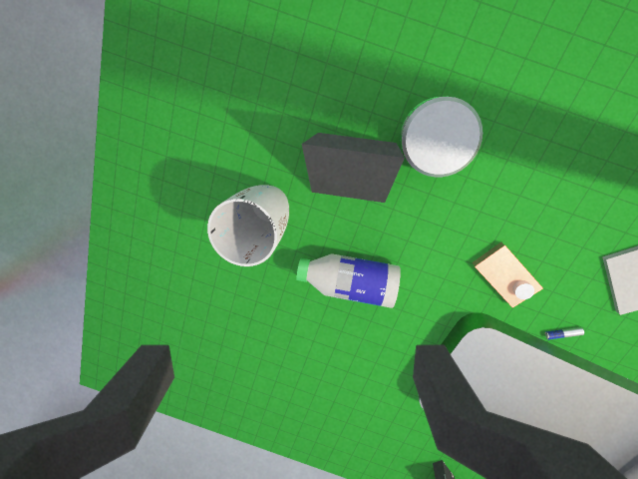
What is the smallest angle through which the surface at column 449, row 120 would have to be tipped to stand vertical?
90°
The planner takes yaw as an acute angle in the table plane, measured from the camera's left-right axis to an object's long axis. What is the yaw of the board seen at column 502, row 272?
45°
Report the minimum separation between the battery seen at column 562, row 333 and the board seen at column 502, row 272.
2.6 inches
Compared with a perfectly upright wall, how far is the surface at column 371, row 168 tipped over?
33°
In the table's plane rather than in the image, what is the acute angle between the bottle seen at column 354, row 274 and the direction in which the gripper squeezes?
8°
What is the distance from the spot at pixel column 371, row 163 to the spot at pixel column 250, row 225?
7.5 inches
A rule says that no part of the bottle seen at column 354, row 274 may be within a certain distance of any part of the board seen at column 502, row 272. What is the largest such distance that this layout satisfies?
3.8 inches
